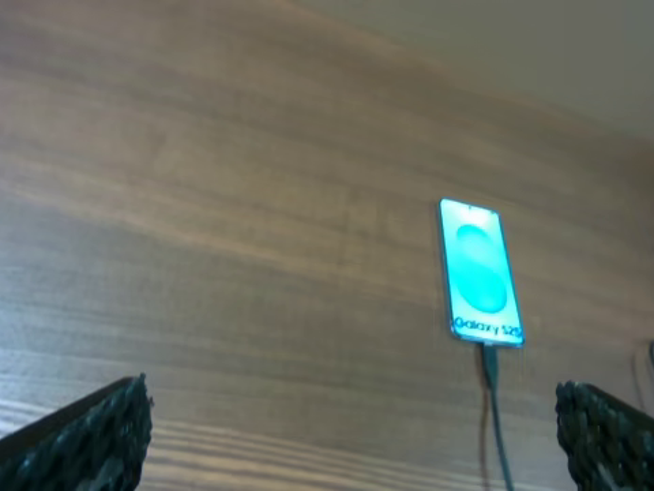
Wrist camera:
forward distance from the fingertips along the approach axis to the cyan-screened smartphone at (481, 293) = 0.26 meters.
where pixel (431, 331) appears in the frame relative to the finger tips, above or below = Above.
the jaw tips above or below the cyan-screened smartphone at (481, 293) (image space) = Below.
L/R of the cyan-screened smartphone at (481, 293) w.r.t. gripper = Right.
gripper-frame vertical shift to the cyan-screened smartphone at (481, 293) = Down 0.14 meters.
